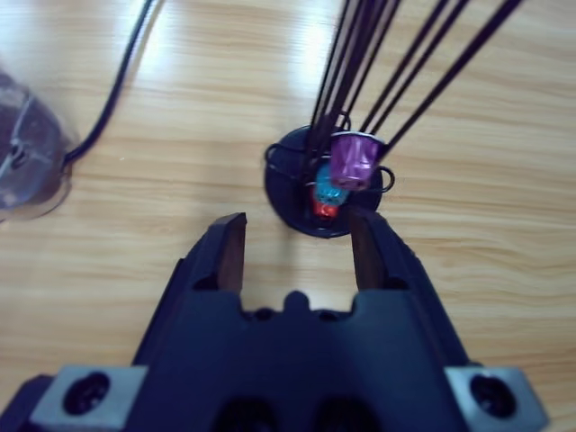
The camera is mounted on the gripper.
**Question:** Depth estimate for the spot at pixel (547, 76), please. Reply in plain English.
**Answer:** 320 mm from the camera.

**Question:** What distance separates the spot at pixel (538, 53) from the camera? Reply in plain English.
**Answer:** Looks like 327 mm.

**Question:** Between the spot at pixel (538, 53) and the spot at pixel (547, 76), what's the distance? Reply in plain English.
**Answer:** It's about 36 mm.

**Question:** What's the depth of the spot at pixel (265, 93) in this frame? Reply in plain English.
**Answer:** The depth is 268 mm.

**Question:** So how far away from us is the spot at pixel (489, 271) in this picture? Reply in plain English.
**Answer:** Depth: 252 mm.

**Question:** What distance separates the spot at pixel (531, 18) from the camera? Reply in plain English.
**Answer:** Roughly 342 mm.

